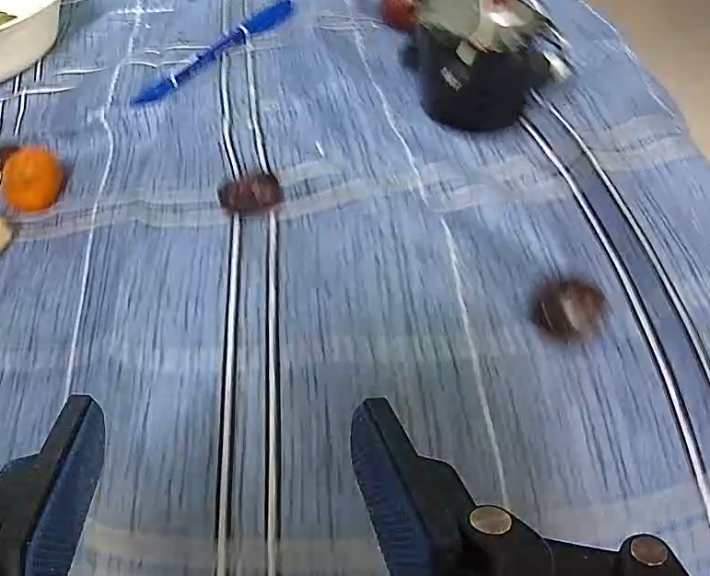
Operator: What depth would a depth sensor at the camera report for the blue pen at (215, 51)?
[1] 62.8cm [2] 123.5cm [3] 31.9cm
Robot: [3]
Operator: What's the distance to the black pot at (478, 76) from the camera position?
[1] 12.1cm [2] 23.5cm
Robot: [2]
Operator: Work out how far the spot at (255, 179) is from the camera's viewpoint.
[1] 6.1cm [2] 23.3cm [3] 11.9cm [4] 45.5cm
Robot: [2]
